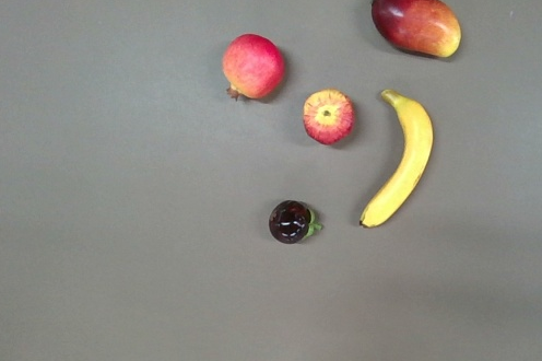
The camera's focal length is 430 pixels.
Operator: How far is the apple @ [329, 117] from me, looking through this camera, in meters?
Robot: 0.547 m
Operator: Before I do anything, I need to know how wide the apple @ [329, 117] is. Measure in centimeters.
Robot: 6.7 cm
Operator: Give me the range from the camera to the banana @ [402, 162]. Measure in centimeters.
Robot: 58.1 cm
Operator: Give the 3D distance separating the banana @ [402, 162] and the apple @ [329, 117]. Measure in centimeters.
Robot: 11.8 cm
